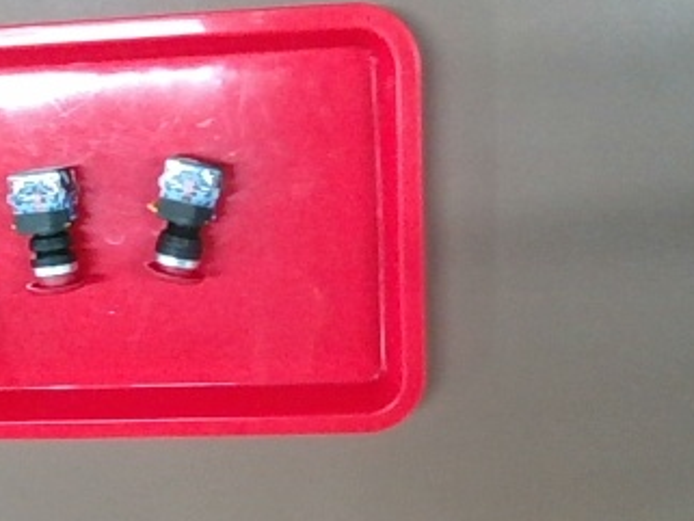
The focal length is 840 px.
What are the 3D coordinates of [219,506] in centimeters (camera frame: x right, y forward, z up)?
(-9.1, 58.7, -17.5)

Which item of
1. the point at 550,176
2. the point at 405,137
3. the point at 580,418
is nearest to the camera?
the point at 405,137

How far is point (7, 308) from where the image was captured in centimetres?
54.9

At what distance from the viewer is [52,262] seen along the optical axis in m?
0.512

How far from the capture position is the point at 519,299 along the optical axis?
55.3 centimetres

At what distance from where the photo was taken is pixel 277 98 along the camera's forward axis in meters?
0.519

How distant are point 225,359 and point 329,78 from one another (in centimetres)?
19.6

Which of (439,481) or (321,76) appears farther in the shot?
(439,481)

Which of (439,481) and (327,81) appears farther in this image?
(439,481)

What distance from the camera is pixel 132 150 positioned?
1.724 feet

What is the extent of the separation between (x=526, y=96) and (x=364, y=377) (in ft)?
0.680

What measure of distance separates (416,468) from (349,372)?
85mm

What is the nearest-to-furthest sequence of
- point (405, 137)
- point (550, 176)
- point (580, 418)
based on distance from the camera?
1. point (405, 137)
2. point (550, 176)
3. point (580, 418)

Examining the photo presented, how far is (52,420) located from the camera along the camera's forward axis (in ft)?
1.775

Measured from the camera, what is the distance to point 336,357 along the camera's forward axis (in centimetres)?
55.9

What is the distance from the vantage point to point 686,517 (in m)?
0.592

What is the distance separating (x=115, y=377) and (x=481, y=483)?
0.262 m

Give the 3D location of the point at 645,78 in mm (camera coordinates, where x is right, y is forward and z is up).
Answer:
(179, 521, 109)

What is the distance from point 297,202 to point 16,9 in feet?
0.693

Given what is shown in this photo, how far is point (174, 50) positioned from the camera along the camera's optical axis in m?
0.502

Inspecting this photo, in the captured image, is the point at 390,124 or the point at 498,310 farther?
the point at 498,310

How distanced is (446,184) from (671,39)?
15.7 cm

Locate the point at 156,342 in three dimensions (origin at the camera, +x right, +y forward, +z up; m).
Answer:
(-0.129, 0.556, -0.056)
